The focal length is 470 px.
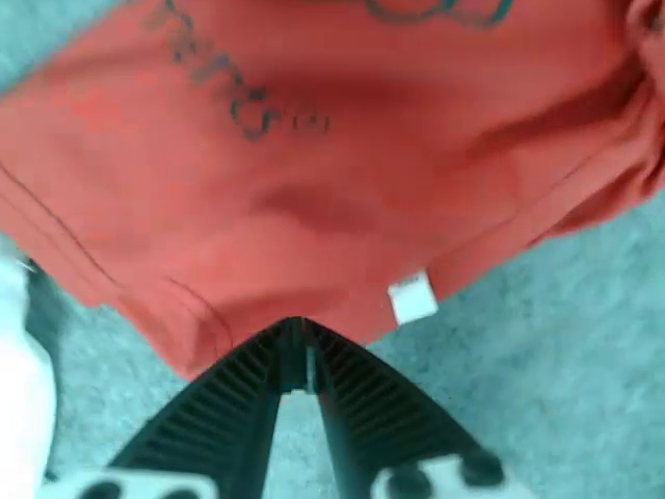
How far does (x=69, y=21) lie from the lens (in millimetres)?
153

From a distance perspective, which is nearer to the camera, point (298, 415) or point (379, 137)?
point (379, 137)

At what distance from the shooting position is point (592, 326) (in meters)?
0.187

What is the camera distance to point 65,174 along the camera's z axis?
15.3 cm

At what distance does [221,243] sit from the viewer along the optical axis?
0.554ft

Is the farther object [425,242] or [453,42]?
[425,242]

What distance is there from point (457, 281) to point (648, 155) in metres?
0.075

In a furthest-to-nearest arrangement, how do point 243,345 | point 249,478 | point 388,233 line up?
point 388,233 > point 243,345 > point 249,478

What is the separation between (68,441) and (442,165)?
19.4cm

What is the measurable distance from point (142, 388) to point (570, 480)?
7.60 inches

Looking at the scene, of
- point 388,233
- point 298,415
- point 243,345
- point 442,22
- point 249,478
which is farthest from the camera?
point 298,415

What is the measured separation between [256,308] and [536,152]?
0.115 m

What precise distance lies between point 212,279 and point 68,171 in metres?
0.059

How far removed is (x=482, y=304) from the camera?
0.184 metres

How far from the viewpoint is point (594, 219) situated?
0.544 ft

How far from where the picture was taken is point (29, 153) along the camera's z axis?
0.150m

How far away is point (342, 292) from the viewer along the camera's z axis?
17.8 cm

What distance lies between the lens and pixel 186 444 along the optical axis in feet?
0.280

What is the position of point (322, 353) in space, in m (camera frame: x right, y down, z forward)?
(-0.002, 0.026, 0.116)

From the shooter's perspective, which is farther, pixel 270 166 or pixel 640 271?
pixel 640 271

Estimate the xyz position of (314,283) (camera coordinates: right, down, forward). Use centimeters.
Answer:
(-0.6, 1.2, 17.6)

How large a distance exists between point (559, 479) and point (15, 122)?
256mm

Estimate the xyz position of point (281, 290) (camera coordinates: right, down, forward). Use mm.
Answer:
(-19, 15, 177)
